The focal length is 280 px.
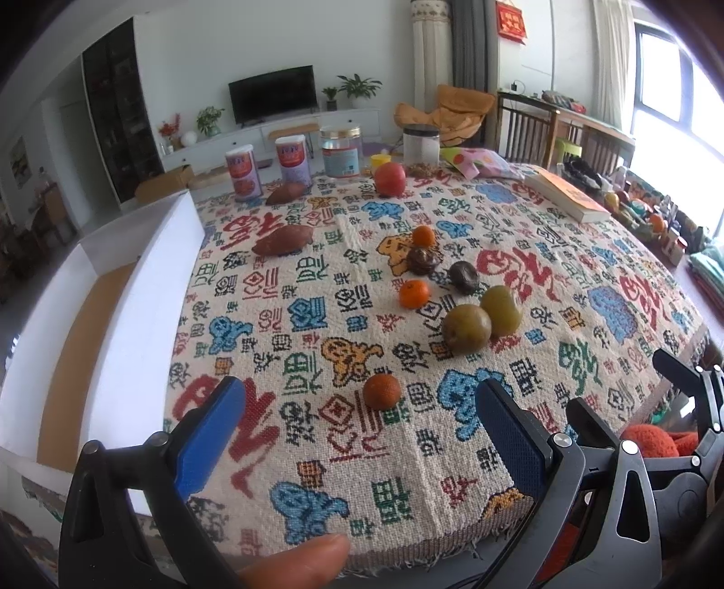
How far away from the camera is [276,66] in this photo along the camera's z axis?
1948 millimetres

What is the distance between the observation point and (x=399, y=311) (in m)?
0.309

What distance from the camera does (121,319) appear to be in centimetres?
19.1

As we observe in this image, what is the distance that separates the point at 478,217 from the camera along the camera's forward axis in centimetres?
44.3

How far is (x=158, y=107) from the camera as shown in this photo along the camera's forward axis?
1799 mm

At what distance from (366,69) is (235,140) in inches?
59.69

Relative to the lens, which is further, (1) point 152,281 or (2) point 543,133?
(2) point 543,133

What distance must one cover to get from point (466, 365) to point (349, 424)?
124mm

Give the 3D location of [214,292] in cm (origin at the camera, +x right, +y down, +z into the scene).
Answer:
(-20.2, -1.1, 35.4)

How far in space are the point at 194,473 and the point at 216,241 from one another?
46.4 centimetres

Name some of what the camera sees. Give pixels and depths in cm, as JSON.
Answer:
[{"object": "white open box", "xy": [135, 290], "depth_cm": 22.3}, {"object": "red tomato-like fruit", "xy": [390, 180], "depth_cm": 47.7}, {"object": "patterned tablecloth", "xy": [316, 453], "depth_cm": 20.4}]

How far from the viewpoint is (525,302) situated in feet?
0.992

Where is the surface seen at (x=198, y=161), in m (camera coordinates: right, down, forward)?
(-1.661, -1.436, 2.293)

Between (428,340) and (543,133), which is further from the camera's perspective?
(543,133)

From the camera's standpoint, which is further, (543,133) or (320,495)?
(543,133)

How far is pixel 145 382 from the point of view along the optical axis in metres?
0.209

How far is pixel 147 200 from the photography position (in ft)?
6.934

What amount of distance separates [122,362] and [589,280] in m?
0.587
